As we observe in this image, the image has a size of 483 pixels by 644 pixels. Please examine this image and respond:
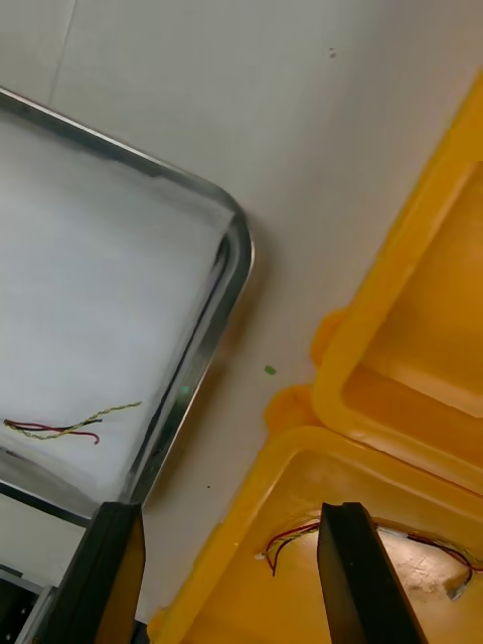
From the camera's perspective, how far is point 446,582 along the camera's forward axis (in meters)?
0.310

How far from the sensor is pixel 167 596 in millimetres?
345

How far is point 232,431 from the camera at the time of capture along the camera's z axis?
29.0 centimetres

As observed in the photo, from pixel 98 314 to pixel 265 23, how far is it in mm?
197

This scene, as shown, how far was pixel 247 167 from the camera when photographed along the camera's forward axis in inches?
9.26

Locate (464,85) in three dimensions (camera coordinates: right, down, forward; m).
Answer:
(0.125, -0.128, 0.213)

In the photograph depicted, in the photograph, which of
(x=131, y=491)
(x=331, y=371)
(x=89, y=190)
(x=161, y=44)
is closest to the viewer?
(x=331, y=371)

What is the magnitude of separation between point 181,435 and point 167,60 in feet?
0.796

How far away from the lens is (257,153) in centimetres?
23.2

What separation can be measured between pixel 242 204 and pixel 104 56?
113mm

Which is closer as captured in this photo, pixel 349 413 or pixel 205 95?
pixel 349 413

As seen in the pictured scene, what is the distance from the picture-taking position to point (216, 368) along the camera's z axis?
27.6cm

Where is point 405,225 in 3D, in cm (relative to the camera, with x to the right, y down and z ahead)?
(7.5, -4.2, 17.3)

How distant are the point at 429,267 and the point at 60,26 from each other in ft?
0.834

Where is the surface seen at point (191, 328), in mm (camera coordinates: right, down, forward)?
(-27, 4, 260)

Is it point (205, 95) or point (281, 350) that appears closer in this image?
point (205, 95)

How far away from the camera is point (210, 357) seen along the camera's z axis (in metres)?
0.236

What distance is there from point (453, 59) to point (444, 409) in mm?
205

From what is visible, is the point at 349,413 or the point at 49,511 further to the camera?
the point at 49,511

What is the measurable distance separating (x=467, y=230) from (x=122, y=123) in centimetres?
21.4

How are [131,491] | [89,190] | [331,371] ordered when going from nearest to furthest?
[331,371] < [89,190] < [131,491]

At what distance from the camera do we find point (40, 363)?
0.280 meters

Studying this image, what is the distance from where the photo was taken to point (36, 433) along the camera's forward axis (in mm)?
297
